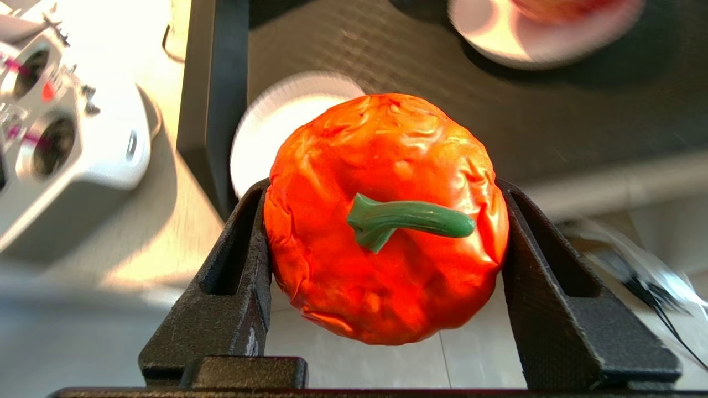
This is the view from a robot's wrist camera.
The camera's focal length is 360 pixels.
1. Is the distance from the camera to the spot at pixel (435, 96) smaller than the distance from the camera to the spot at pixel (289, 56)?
yep
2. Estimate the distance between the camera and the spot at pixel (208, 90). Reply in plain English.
In this image, the depth of the spot at pixel (208, 90) is roughly 25.9 cm.
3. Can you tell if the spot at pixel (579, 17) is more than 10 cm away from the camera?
yep
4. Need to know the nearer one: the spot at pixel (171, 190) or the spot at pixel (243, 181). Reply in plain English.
Measured from the camera, the closer of the spot at pixel (171, 190) and the spot at pixel (243, 181) is the spot at pixel (243, 181).
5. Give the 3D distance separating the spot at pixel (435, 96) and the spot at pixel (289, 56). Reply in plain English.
Going straight from the spot at pixel (435, 96) to the spot at pixel (289, 56) covers 12.6 cm.
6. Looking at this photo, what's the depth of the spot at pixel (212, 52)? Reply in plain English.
The scene depth at the spot at pixel (212, 52) is 27.2 cm.
